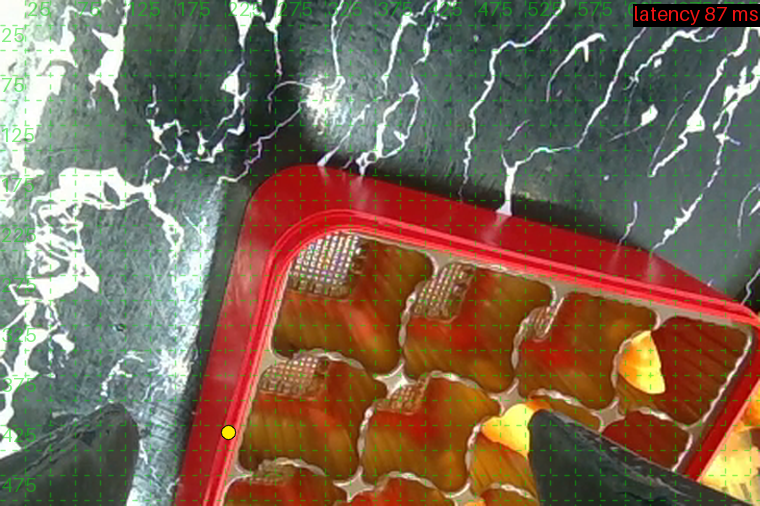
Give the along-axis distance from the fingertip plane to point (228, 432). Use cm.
~3.2 centimeters
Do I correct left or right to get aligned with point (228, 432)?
left
